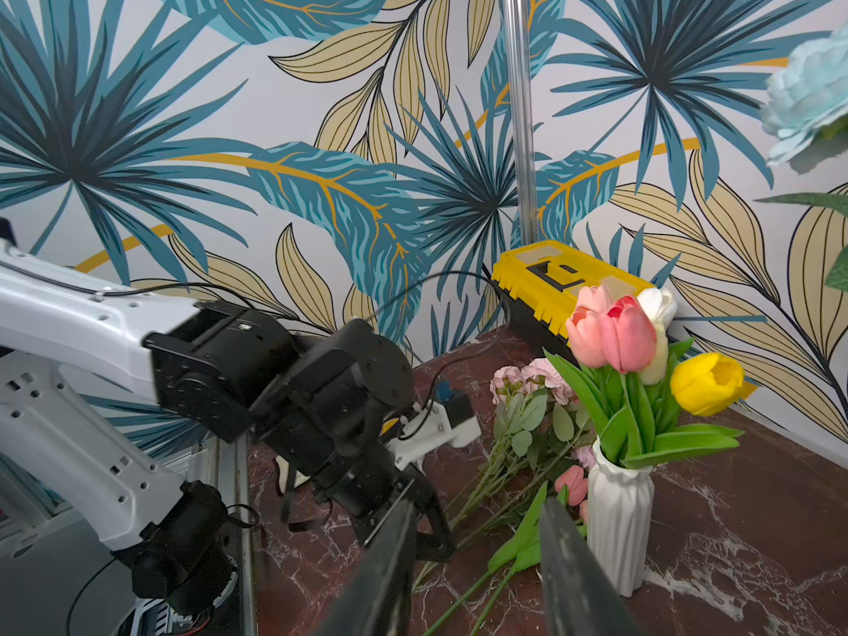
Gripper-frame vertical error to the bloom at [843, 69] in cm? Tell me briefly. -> 10.6 centimeters up relative to the gripper axis.
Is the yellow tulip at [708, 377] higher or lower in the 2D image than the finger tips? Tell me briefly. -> In the 2D image, the yellow tulip at [708, 377] appears higher than the finger tips.
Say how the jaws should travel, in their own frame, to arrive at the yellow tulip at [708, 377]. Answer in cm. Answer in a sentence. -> The hand-frame displacement from the fingertips to the yellow tulip at [708, 377] is 14.8 centimeters to the right, 4.9 centimeters down and 12.6 centimeters forward.
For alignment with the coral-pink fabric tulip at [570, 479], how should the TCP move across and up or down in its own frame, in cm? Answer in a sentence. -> Shift 12.1 centimeters to the right and 29.9 centimeters down.
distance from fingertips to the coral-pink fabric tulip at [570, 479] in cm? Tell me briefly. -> Something like 41.6 centimeters.
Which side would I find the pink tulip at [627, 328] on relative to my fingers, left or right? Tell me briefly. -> Right.
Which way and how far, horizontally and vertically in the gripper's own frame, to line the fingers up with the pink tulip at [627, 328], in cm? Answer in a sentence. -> To center the pink tulip at [627, 328] on the tool axis, the gripper moves 9.6 centimeters to the right and 2.4 centimeters down.
